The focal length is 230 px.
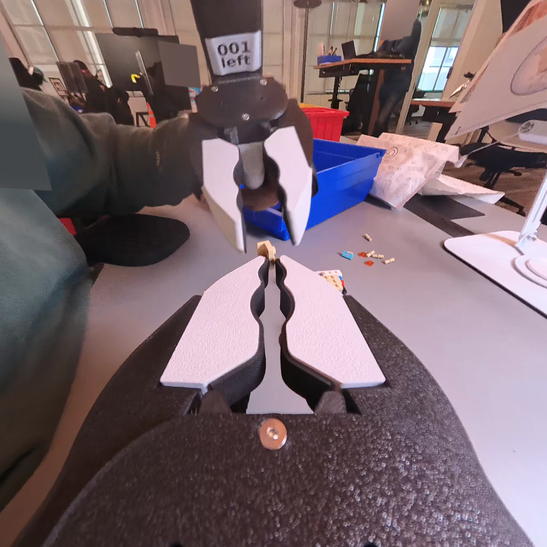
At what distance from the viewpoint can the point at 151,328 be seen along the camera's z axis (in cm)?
24.5

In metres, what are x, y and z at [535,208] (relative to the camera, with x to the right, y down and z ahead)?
(0.364, -0.091, 0.319)

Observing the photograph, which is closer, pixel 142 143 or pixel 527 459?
pixel 527 459

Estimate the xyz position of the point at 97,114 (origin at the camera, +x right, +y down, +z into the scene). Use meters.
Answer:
(-0.250, -0.225, 0.326)

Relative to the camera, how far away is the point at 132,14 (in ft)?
14.984

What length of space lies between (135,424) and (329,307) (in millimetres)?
69

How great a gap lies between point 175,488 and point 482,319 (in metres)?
0.326

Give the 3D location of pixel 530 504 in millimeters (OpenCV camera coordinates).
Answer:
(158, 142, 141)

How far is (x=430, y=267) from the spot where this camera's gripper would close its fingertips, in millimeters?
287

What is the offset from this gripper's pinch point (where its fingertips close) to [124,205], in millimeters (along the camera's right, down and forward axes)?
(-242, -102, 231)

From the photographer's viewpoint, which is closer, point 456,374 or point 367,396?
point 367,396

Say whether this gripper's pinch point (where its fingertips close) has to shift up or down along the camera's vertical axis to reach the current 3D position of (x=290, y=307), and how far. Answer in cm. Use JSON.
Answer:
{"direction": "down", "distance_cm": 2.2}

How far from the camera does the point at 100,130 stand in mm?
317

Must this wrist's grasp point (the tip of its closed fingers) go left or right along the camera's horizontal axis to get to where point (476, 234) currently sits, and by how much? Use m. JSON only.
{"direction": "right", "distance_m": 0.345}

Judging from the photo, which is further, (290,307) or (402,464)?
(290,307)

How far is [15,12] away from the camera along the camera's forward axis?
12.496 ft

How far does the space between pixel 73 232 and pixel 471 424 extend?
58.0 centimetres

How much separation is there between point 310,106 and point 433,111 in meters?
1.352

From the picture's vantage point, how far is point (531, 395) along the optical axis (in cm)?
19.1

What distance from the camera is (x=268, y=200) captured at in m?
0.235

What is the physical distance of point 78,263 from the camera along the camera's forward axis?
0.287m

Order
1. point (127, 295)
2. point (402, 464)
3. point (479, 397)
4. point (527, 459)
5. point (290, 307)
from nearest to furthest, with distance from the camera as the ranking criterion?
point (402, 464) → point (290, 307) → point (527, 459) → point (479, 397) → point (127, 295)

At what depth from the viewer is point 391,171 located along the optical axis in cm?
47.5

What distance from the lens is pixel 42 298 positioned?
21.0 cm

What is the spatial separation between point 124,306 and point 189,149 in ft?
0.656

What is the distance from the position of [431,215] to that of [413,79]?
229.89 inches

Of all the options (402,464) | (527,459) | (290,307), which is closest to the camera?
(402,464)
